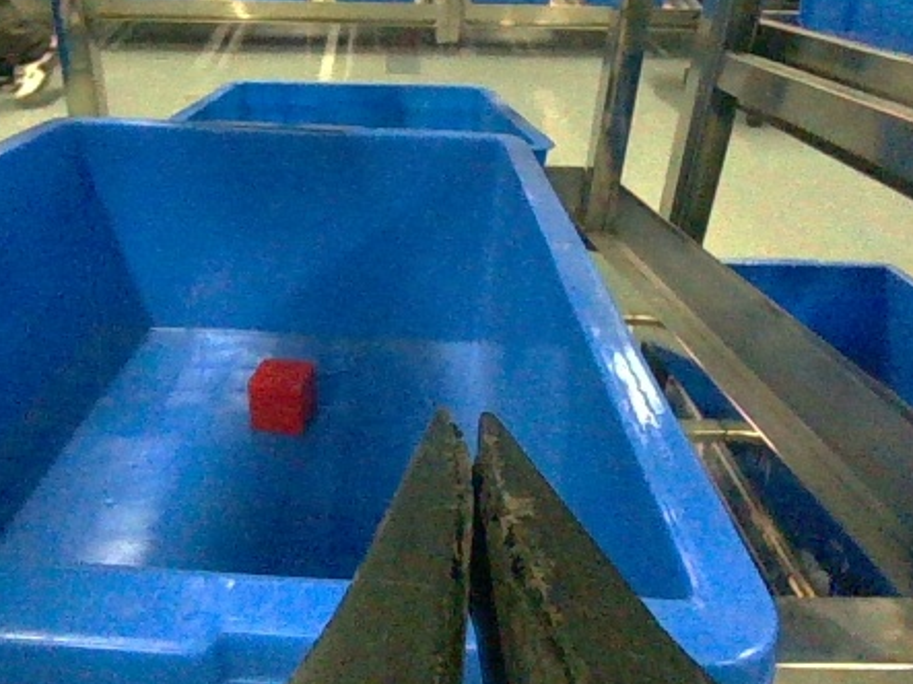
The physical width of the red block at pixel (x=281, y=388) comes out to 4.1 cm.
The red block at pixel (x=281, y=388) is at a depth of 52.1 cm.
